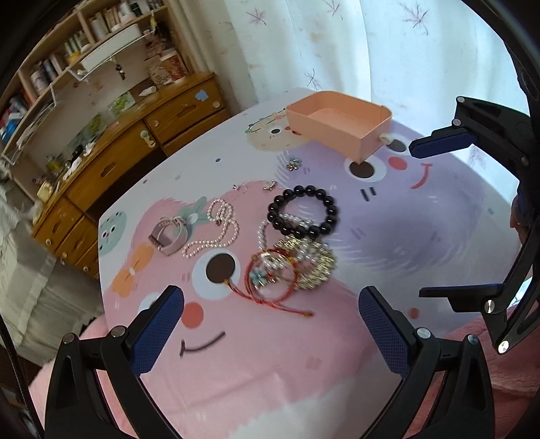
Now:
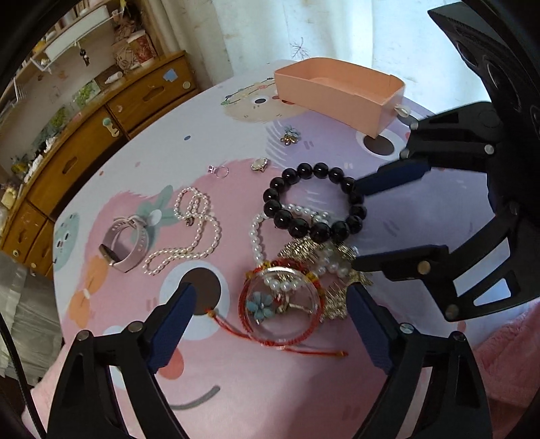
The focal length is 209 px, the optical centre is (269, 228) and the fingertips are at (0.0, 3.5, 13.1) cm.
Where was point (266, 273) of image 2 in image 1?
[264, 256]
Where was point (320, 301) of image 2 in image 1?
[295, 275]
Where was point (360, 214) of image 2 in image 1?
[331, 222]
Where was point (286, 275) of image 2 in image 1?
[276, 258]
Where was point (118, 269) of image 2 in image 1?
[163, 252]
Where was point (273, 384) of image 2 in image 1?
[262, 331]
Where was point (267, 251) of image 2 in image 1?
[267, 244]
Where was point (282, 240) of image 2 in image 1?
[277, 237]
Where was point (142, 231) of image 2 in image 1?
[183, 227]
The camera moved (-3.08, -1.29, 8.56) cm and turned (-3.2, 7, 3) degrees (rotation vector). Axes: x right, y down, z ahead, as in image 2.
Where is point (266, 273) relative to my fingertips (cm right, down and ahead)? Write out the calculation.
In image 1: (264, 256)
Lens distortion: small
Corrected for the turn = (264, 256) rotated by (3.2, -7, -3) degrees = (240, 245)
Shift in y = 245 − 273 = -28 px
Pixels from centre = 245 − 228 = 17 px
Depth = (focal length × move down − pixels from centre × move ahead) ÷ shift = (209 × (-1.29) − 17 × 8.56) ÷ (-28) = (-269.61 − 145.52) ÷ (-28) = -415.13 ÷ (-28) = 14.8 cm
Right of the camera = (x − centre x) × depth ÷ focal length = (266 − 269) × 14.8 ÷ 209 = -0.2 cm
Down from the camera = (y − centre y) × depth ÷ focal length = (273 − 228) × 14.8 ÷ 209 = 3.2 cm
From the fingertips = (right, down, depth) − fingertips = (-0.2, 3.2, 14.8) − (0.0, 3.5, 13.1) = (-0.2, -0.3, 1.7) cm
Would closing now pinch that exact spot? no
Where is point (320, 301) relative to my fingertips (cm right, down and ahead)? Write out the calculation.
In image 1: (295, 275)
Lens distortion: small
Corrected for the turn = (295, 275) rotated by (3.2, -7, -3) degrees = (271, 262)
Shift in x = 271 − 320 = -49 px
Pixels from centre = 271 − 269 = 2 px
Depth = (focal length × move right − pixels from centre × move ahead) ÷ shift = (209 × (-3.08) − 2 × 8.56) ÷ (-49) = (-643.72 − 17.12) ÷ (-49) = -660.84 ÷ (-49) = 13.5 cm
Right of the camera ≈ 3.5 cm
Down from the camera ≈ 5.0 cm
From the fingertips = (right, down, depth) − fingertips = (3.5, 5.0, 13.5) − (0.0, 3.5, 13.1) = (3.5, 1.5, 0.4) cm
Would closing now pinch that exact spot? maybe
